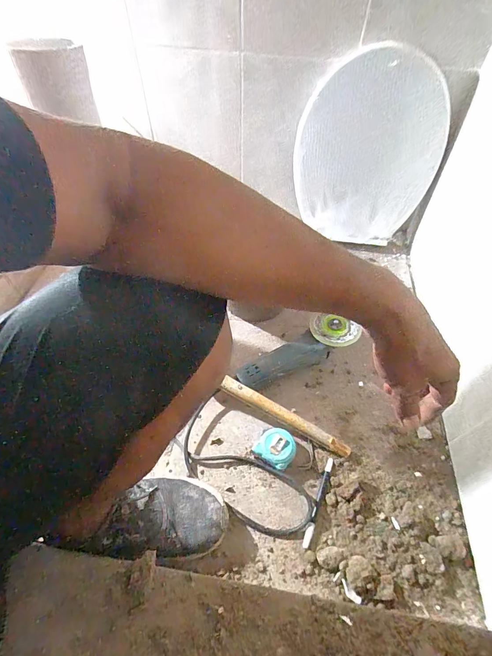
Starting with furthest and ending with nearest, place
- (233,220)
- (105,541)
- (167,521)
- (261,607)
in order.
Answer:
(167,521)
(105,541)
(261,607)
(233,220)

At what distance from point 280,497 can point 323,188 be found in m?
0.753

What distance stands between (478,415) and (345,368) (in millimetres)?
243

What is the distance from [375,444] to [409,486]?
82 millimetres

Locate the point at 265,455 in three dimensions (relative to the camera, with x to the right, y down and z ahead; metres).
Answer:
(0.035, 0.225, 0.574)

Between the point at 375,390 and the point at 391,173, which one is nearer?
the point at 375,390

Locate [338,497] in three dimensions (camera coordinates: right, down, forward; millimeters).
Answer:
(154, 282, 541)

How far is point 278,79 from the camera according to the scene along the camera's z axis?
0.765m

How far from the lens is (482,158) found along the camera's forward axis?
0.744 metres

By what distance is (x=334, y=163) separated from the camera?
83.2 cm

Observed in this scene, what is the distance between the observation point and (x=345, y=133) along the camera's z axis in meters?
0.784

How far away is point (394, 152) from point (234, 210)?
73.7 centimetres

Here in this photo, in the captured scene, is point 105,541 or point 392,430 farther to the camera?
point 392,430

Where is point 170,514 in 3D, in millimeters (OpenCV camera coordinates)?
(-118, 289, 506)

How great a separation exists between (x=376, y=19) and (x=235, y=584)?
1006mm

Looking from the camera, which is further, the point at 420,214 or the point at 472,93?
the point at 420,214

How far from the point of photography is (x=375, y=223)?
869mm

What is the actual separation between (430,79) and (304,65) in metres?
0.273

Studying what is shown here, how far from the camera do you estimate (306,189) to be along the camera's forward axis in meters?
0.889

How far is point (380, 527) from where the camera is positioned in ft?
1.694

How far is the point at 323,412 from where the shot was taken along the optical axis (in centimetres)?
64.1

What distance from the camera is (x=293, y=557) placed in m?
0.501

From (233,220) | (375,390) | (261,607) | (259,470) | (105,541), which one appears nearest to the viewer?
(233,220)
